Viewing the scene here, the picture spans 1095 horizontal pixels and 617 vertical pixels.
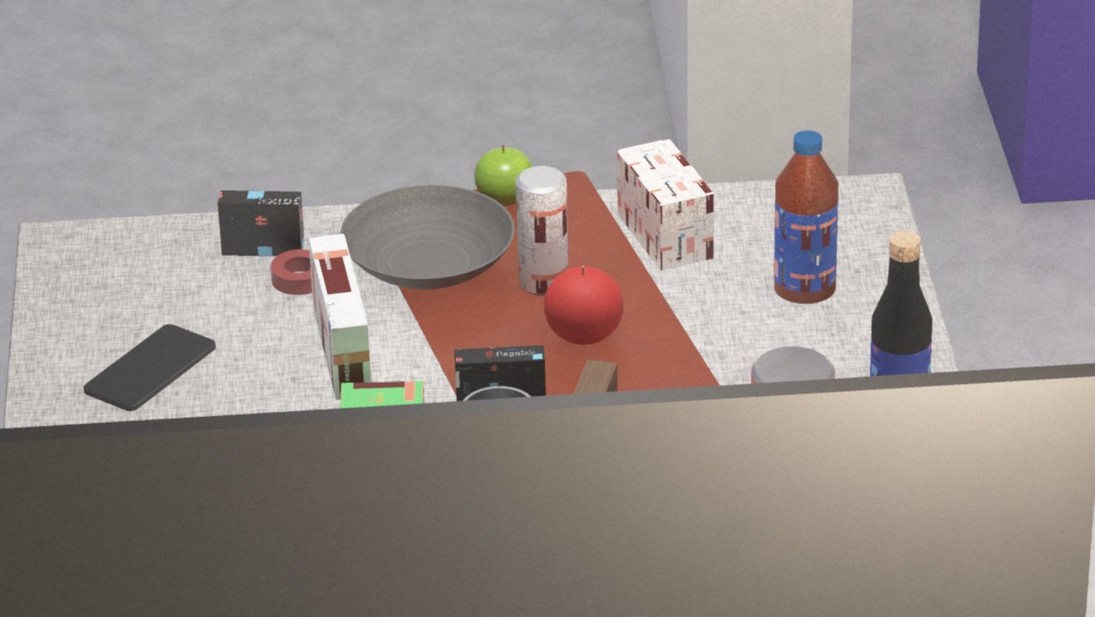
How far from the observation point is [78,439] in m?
3.151

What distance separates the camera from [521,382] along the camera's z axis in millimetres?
3816

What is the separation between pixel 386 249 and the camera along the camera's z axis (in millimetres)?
4096

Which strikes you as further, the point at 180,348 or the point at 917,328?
the point at 180,348

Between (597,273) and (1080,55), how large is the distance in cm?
188.5

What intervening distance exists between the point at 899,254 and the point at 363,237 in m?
0.683

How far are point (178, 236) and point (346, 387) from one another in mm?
393

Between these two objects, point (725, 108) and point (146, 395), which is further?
point (725, 108)

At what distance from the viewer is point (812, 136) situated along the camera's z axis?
3.930 metres

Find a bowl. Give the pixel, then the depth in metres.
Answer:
[428, 236], 4.117 metres

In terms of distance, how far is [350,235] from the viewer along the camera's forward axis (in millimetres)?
4070

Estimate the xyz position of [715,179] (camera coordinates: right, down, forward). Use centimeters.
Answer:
(25.7, -19.7, 579.2)

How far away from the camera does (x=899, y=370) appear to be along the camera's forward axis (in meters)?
3.726

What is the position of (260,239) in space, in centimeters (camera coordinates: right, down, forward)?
(-31.0, -7.5, 408.9)

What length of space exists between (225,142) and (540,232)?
2.058 m

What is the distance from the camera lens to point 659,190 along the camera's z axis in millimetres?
4039

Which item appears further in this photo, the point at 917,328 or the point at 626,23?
the point at 626,23

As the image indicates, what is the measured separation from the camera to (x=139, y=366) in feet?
12.847
